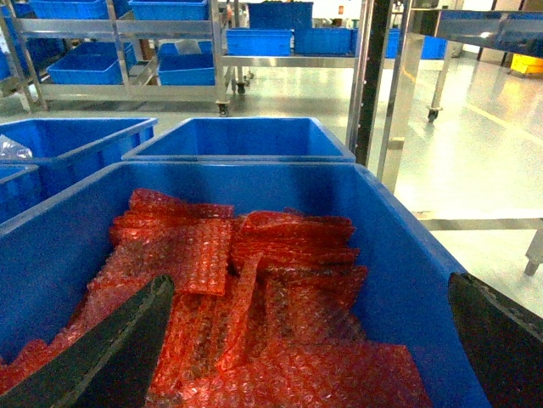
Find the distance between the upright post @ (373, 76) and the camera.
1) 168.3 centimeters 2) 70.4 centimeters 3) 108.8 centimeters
2)
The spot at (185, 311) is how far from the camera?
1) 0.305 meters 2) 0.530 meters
1)
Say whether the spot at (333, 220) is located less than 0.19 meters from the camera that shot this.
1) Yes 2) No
2)
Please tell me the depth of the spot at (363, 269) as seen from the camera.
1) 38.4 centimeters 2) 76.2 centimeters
1)
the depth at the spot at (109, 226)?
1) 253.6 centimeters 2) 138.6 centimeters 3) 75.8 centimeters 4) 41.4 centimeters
4)
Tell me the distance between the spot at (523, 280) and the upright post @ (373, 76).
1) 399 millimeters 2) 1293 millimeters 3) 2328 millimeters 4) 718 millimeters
4)
